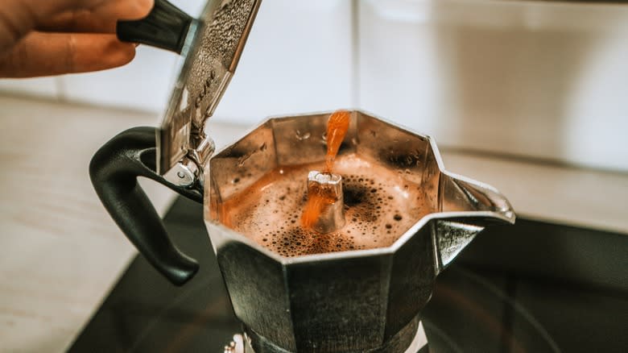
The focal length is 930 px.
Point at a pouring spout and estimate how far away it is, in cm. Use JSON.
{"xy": [465, 215], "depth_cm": 34.2}
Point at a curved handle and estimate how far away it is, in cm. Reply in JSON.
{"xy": [134, 200], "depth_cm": 39.7}
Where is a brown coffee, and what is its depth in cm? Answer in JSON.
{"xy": [363, 209], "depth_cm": 39.3}
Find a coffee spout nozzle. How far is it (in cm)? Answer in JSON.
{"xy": [329, 201], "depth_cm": 37.5}
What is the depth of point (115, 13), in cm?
35.6
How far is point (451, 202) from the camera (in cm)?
36.9
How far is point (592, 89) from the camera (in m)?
0.50
